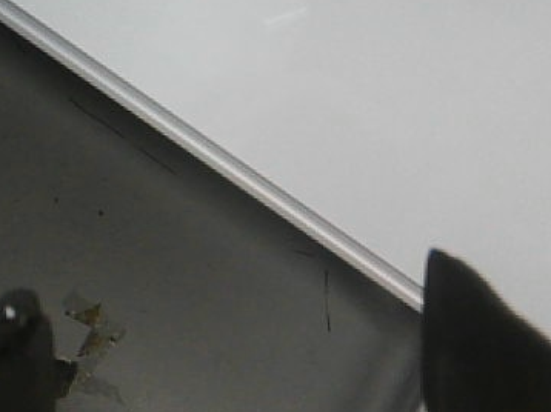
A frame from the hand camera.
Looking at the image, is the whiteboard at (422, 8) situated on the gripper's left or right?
right
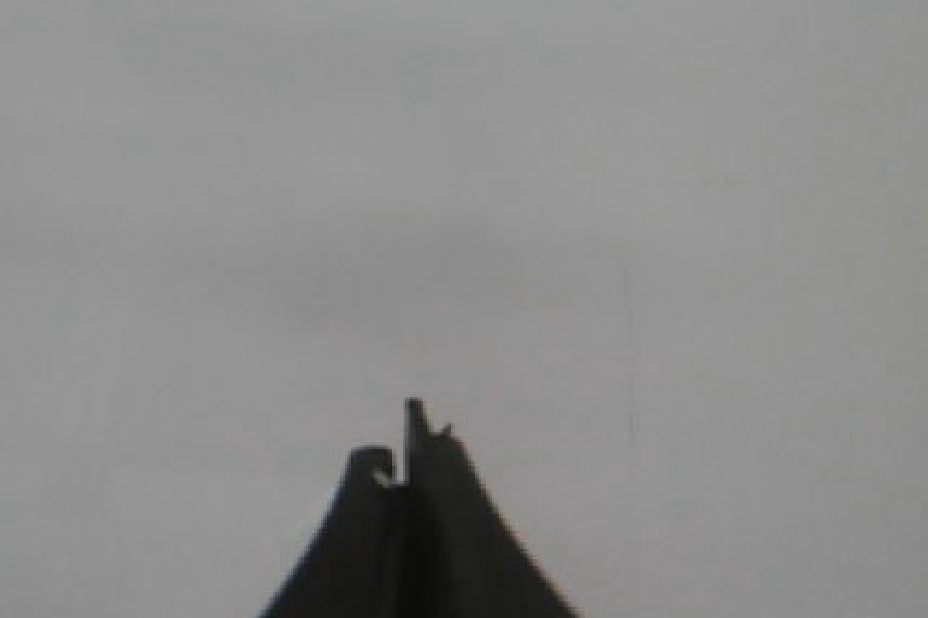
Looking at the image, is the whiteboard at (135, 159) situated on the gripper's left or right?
left
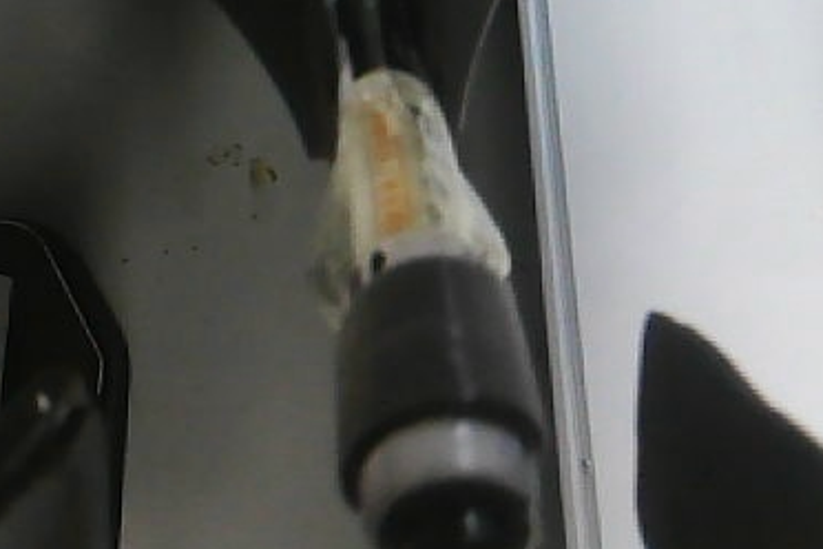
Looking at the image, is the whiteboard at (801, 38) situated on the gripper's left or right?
right
